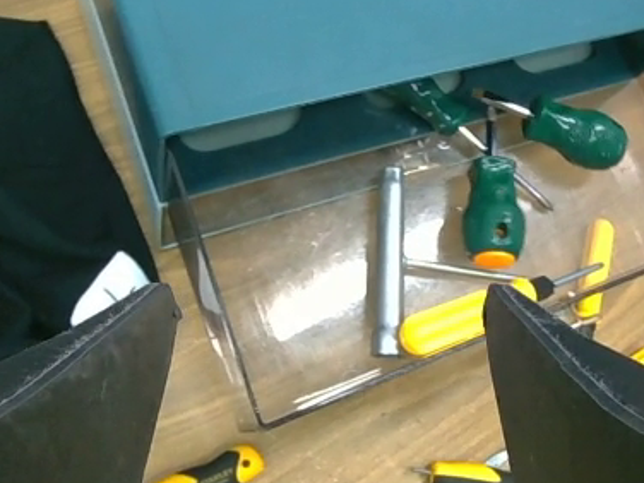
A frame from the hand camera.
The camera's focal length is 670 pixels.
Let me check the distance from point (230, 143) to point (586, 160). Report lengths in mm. The straight-line distance between point (230, 143) and point (586, 160) is 210mm.
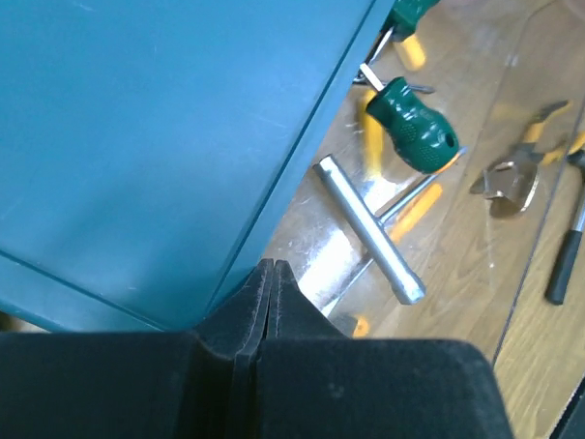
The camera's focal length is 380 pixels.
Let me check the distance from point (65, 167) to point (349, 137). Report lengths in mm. The straight-line distance between point (65, 167) and point (349, 137) is 250mm.
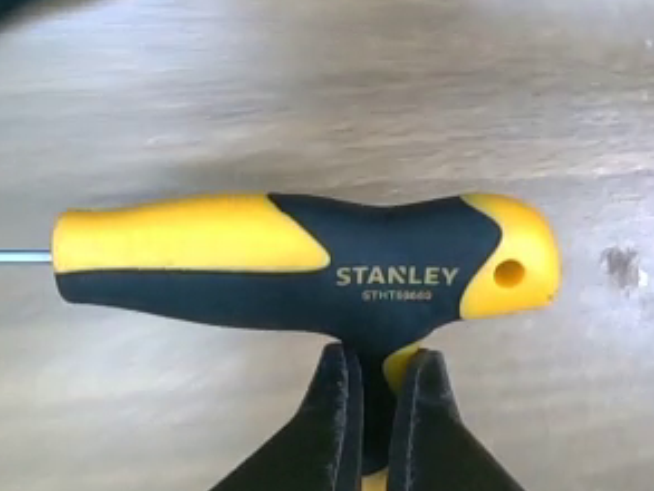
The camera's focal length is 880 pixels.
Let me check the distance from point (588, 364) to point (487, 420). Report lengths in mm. The straight-line distance between point (588, 364) and point (487, 420) is 28mm.
